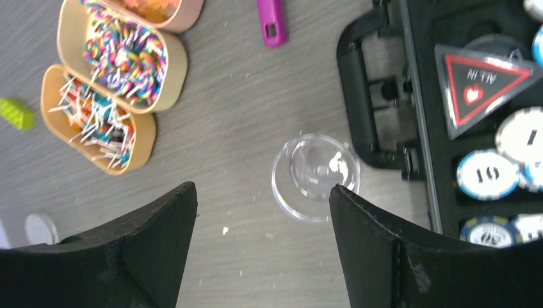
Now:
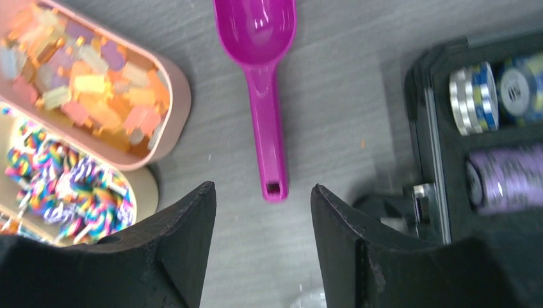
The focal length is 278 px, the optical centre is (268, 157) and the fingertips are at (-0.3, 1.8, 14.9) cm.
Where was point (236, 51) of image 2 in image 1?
out of view
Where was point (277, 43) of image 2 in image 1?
out of view
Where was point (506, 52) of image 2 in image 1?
out of view
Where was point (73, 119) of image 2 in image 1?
[126, 3]
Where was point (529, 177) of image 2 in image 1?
out of view
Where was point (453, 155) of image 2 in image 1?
out of view
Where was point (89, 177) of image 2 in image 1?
[137, 45]
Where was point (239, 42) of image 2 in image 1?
out of view
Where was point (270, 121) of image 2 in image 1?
out of view
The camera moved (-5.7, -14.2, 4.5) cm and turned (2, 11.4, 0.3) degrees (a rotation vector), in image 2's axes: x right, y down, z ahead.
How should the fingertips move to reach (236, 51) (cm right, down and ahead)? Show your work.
Same point in image 1: out of view, so can't triangulate
Estimated depth ≈ 20.4 cm
Right of the camera = (x − centre x) × depth ÷ focal length = (236 − 268) × 20.4 ÷ 278 = -2.3 cm
Down from the camera = (y − centre y) × depth ÷ focal length = (51 − 157) × 20.4 ÷ 278 = -7.8 cm
Offset = (right, down, depth) − fingertips = (-2.3, -7.8, 20.4) − (-0.3, 1.8, 14.9) = (-2.0, -9.6, 5.5) cm
Between the fingers? no
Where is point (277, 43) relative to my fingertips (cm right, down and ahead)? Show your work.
Same point in image 1: out of view, so can't triangulate
Estimated depth ≈ 20.4 cm
Right of the camera = (x − centre x) × depth ÷ focal length = (277 − 268) × 20.4 ÷ 278 = 0.7 cm
Down from the camera = (y − centre y) × depth ÷ focal length = (43 − 157) × 20.4 ÷ 278 = -8.4 cm
Offset = (right, down, depth) − fingertips = (0.7, -8.4, 20.4) − (-0.3, 1.8, 14.9) = (1.0, -10.2, 5.5) cm
Between the fingers? no
